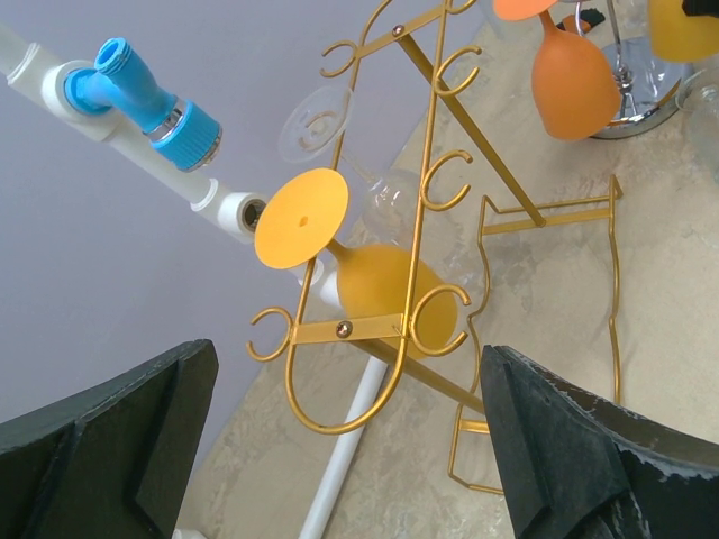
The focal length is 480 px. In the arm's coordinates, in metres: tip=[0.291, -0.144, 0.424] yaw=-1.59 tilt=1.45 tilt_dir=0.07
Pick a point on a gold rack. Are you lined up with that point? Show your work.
Gold rack: at (362, 331)
Going straight down, the gripper lands at: (618, 505)
Error right in the picture: about -0.048 m
Error up in the picture: about 0.051 m
Picture right, in the arm's axes = (cos(yaw), sin(yaw)) = (cos(-1.59), sin(-1.59)) = (-0.019, -1.000)
Picture up, in the arm's axes = (-sin(yaw), cos(yaw)) = (1.000, -0.019)
Move = error right * picture right + error up * picture up = -0.048 * (-0.019, -1.000) + 0.051 * (1.000, -0.019) = (0.052, 0.047) m
New position = tip + move = (0.291, -0.144) + (0.052, 0.047) = (0.343, -0.097) m
Length of the move = sqrt(0.052^2 + 0.047^2) = 0.070 m
Lined up (within 0.02 m)? 0.070 >= 0.02, so no
